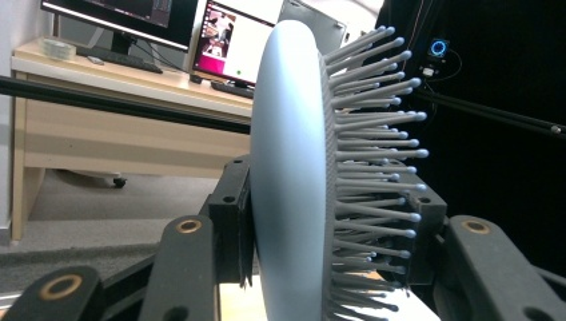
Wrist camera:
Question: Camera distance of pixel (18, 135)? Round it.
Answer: 101 cm

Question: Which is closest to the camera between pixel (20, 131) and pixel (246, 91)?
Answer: pixel (20, 131)

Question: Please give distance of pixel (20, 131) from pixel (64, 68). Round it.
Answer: 29 cm

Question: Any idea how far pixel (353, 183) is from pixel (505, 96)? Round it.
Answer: 129 cm

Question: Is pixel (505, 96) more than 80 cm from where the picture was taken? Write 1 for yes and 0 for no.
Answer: 1

